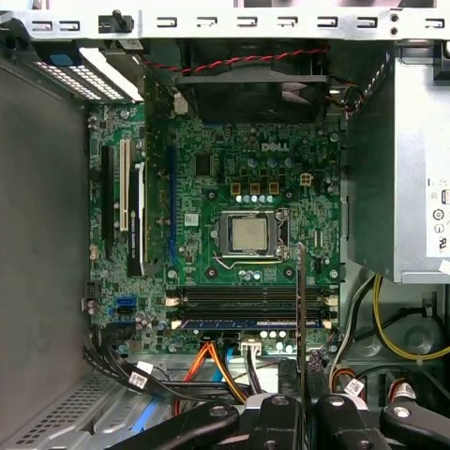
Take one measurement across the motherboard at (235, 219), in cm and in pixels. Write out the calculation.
Real span: about 24.1 cm
Edges: (90, 216), (340, 222)
Span in pixels = sqrt((340 - 90)^2 + (222 - 216)^2) = 250 px
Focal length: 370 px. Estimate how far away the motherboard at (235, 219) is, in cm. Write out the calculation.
Depth = focal length * real span / span in pixels = 370 * 24.1 / 250 = 35.7 cm
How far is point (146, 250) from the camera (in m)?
0.29
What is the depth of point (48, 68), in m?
0.27
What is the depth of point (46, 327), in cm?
29.6
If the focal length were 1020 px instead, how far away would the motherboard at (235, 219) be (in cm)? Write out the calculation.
Depth = focal length * real span / span in pixels = 1020 * 24.1 / 250 = 98.3 cm
